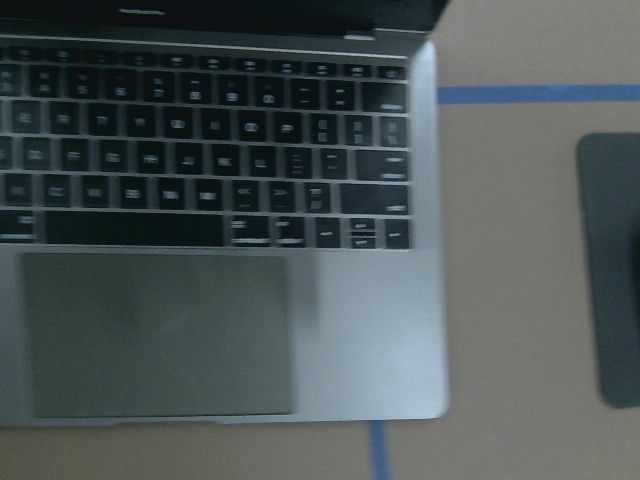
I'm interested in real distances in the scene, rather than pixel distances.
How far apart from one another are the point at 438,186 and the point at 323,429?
0.151 meters

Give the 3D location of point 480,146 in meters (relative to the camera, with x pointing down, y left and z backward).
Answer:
(-0.055, -0.093, -0.268)

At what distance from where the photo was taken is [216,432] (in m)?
0.257

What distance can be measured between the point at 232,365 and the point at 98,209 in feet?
0.357

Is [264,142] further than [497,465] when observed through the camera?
No

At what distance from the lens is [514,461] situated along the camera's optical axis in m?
0.272

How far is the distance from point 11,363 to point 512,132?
0.995ft

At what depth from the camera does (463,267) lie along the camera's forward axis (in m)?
0.263

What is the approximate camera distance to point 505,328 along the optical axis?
270 mm

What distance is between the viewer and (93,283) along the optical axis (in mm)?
244

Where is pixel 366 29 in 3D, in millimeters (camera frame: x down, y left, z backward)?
(-116, -25, -254)

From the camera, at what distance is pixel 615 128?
0.903ft

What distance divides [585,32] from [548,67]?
0.032 meters

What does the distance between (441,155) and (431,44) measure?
6.2 cm

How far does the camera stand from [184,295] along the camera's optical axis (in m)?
0.248

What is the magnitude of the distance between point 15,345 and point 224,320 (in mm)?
109

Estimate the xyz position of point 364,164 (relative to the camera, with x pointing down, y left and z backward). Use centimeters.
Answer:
(-4.2, -2.4, -25.4)

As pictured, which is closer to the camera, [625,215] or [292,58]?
[292,58]

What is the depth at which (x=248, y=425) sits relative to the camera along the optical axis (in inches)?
10.15

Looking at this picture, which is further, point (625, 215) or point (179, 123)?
point (625, 215)

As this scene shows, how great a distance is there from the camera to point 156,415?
9.83 inches
